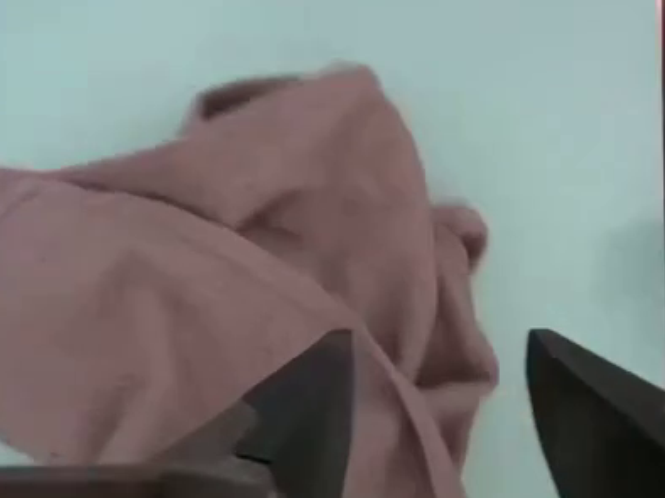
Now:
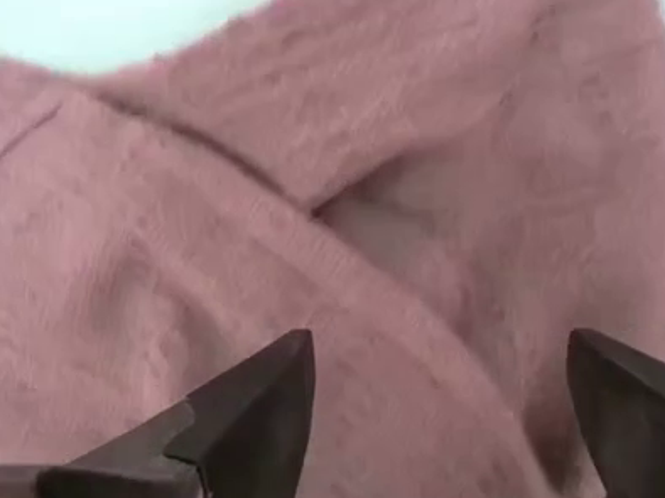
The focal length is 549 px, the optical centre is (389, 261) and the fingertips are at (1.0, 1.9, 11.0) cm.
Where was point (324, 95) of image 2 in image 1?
[234, 171]
